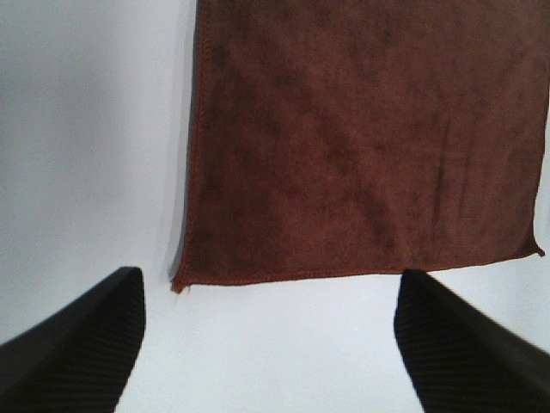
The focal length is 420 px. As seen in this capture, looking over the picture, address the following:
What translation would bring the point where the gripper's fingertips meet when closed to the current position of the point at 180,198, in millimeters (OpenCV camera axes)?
(-41, -27, 66)

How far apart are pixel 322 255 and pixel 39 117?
0.153m

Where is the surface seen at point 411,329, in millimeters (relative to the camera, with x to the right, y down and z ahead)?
(36, 37, 111)

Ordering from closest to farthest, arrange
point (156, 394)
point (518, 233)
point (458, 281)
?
point (156, 394), point (458, 281), point (518, 233)

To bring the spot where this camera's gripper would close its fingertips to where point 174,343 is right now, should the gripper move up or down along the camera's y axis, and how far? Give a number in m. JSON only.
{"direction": "down", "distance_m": 0.038}

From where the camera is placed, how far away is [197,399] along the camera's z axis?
202 millimetres

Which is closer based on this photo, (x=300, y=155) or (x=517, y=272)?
(x=300, y=155)

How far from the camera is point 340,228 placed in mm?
243

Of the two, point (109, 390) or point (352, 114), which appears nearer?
point (109, 390)

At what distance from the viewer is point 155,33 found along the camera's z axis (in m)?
0.174

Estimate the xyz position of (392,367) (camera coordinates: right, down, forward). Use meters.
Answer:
(0.079, 0.120, 0.286)

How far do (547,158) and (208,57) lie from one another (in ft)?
1.111

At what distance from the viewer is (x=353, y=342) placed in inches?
10.27

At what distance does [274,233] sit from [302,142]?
4.9 cm

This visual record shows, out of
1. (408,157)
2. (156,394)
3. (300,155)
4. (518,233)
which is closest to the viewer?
(156,394)

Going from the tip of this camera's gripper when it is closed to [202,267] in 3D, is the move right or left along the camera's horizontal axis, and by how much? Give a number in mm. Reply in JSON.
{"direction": "left", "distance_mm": 33}

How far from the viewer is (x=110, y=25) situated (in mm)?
164

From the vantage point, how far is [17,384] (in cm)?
6.5

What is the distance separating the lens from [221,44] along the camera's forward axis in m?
0.189

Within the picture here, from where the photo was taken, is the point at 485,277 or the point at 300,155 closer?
the point at 300,155

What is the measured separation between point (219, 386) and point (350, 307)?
0.296 feet

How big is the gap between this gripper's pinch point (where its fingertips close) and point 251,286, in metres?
0.095

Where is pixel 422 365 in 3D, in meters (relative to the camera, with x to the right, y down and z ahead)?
(0.036, 0.043, 0.105)

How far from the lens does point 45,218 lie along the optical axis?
0.157 m

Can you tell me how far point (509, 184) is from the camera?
0.348 m

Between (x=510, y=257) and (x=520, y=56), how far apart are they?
16.4 cm

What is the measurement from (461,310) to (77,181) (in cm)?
13.7
